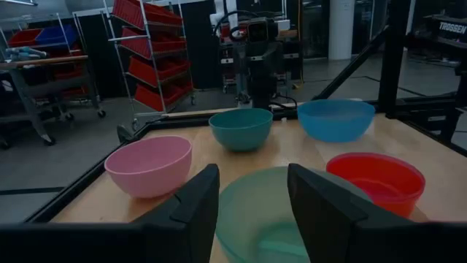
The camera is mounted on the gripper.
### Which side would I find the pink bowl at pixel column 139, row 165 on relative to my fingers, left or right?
Left.

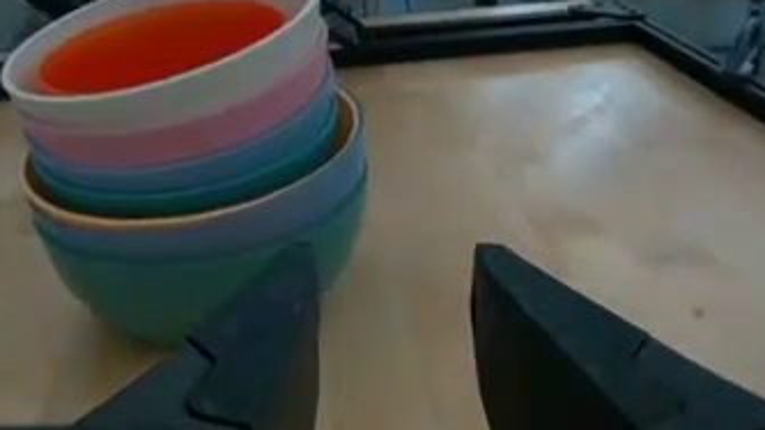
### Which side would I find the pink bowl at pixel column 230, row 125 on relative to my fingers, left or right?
Left.

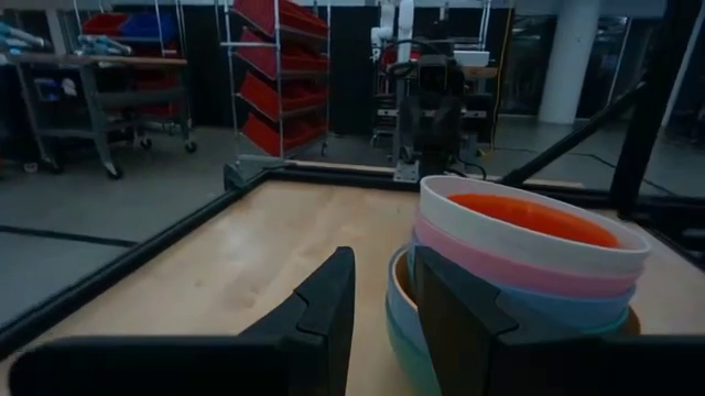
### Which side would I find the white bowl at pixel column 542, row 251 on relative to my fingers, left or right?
Right.

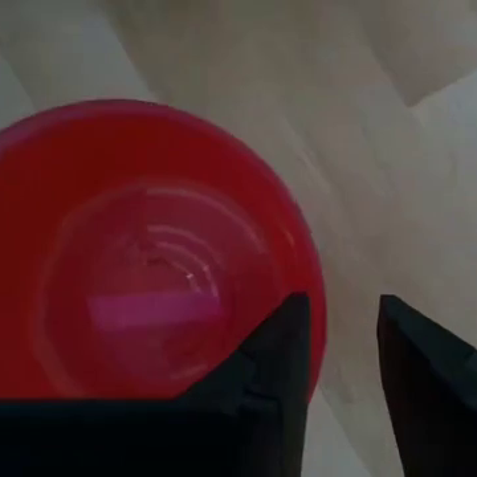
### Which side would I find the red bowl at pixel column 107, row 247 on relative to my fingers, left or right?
Left.

